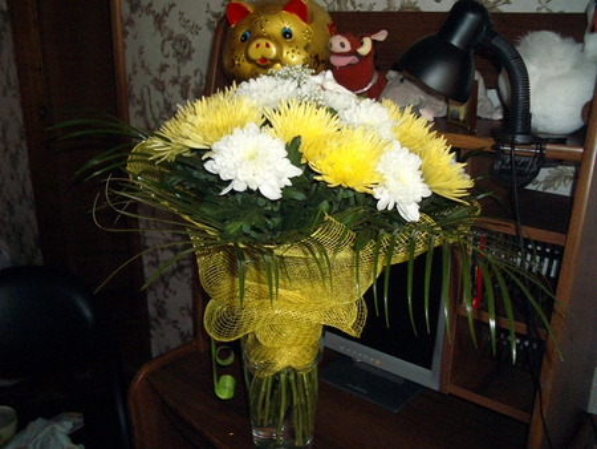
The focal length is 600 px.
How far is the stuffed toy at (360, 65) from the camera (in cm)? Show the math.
Opposite edges: (377, 31), (377, 99)
Actual span: about 14.0 cm
Span in the image = 99 - 31 = 68 px
Distance from the camera = focal length * actual span / span in the image = 600 * 14.0 / 68 = 123.5 cm
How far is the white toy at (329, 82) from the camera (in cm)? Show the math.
Opposite edges: (319, 73), (353, 95)
Actual span: about 9.7 cm
Span in the image = sqrt((353 - 319)^2 + (95 - 73)^2) = 40 px
Distance from the camera = focal length * actual span / span in the image = 600 * 9.7 / 40 = 145.5 cm
